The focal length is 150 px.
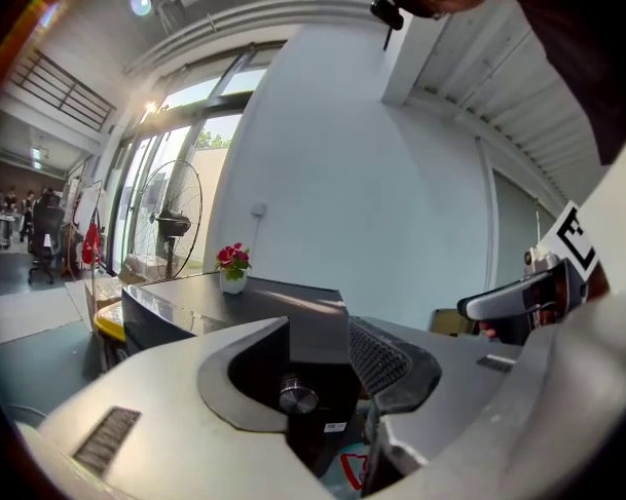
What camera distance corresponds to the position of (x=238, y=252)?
1.451 ft

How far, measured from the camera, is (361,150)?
96.7cm

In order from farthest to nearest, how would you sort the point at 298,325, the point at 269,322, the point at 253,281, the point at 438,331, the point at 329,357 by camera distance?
the point at 438,331 → the point at 253,281 → the point at 298,325 → the point at 329,357 → the point at 269,322

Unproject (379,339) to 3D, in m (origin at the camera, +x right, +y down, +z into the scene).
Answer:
(0.036, 0.049, 0.074)

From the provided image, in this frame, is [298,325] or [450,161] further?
[450,161]

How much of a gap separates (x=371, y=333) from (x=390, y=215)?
1.031 meters

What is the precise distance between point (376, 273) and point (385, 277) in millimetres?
71

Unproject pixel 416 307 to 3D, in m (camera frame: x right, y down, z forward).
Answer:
(0.724, 0.411, 0.931)

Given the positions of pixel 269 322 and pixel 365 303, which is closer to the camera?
pixel 269 322

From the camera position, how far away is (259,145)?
3.309ft

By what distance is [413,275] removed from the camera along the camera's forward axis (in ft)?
3.073

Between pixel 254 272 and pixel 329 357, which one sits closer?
pixel 329 357

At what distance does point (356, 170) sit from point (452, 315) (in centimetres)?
130.6

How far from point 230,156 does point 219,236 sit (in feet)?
2.036

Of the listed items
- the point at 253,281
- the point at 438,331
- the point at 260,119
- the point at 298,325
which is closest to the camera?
the point at 298,325

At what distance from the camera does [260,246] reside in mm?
996

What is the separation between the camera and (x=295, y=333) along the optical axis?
0.289m

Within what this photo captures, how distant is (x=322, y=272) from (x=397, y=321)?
2.073ft

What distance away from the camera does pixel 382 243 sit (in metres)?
0.951

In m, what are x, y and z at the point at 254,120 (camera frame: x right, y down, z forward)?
(-0.497, -1.071, 1.016)

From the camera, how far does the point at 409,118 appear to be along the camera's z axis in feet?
3.112

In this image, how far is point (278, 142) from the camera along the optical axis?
1.001 metres

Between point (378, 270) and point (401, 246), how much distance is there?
22.4 centimetres
